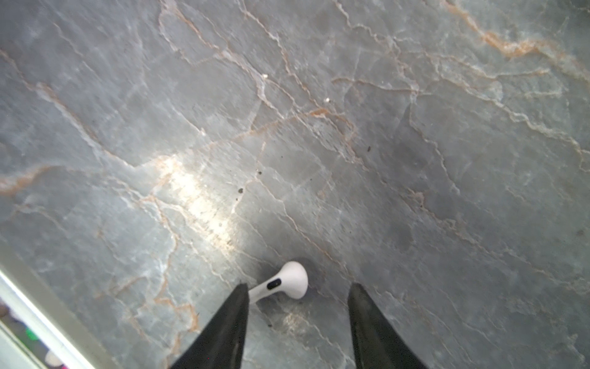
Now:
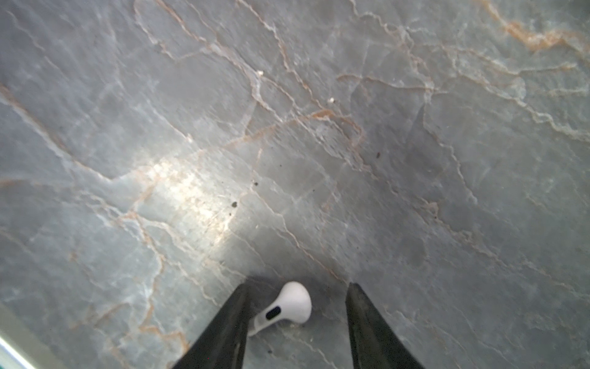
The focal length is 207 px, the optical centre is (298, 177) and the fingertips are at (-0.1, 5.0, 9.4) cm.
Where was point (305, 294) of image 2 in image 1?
[303, 272]
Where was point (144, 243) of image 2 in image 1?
[161, 223]
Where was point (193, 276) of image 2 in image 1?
[203, 254]
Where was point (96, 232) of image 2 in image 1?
[120, 212]
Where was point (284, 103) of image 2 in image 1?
[285, 102]
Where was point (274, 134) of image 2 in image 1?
[276, 129]
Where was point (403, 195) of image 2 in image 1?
[392, 185]
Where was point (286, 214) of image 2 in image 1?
[286, 200]
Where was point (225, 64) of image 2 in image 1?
[235, 68]
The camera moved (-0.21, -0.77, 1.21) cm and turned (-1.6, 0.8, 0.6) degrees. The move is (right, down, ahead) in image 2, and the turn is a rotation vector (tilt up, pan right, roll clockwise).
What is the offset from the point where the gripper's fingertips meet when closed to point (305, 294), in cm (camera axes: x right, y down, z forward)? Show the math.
In image 1: (303, 272)
Lens distortion: small
With the camera's turn undone = (303, 272) rotated by (1.6, -0.8, -0.6) degrees = (301, 265)
Parallax in y = 265 - 294 = -29 px
Pixels from centre = 265 - 177 = 88 px
Depth = (focal length * move down - pixels from centre * move ahead) / parallax = (207 * (-0.77) - 88 * 1.21) / (-29) = (-159.39 - 106.48) / (-29) = -265.87 / (-29) = 9.2 cm
Right of the camera ≈ 0.3 cm
Down from the camera ≈ 4.8 cm
Offset = (right, down, depth) - fingertips = (0.3, 4.8, 9.2) - (-0.1, 5.0, 9.4) = (0.4, -0.2, -0.2) cm
If I closed now, would that point be between the fingertips? yes
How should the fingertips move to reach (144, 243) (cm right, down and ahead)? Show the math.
In image 1: (161, 223)
Lens distortion: small
With the camera's turn undone = (161, 223) rotated by (1.6, -0.8, -0.6) degrees = (158, 219)
Parallax in y = 219 - 243 = -24 px
Pixels from centre = 219 - 177 = 42 px
Depth = (focal length * move down - pixels from centre * move ahead) / parallax = (207 * (-0.77) - 42 * 1.21) / (-24) = (-159.39 - 50.82) / (-24) = -210.21 / (-24) = 8.8 cm
Right of the camera ≈ -6.5 cm
Down from the camera ≈ 2.6 cm
Offset = (right, down, depth) - fingertips = (-6.5, 2.6, 8.8) - (-0.1, 5.0, 9.4) = (-6.4, -2.4, -0.6) cm
If I closed now, would that point be between the fingertips? no
